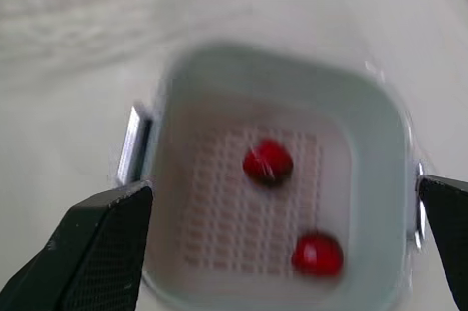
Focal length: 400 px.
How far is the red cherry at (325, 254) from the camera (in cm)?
25.6
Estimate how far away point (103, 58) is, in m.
0.26
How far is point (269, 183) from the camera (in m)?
0.26
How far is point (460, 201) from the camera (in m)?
0.08
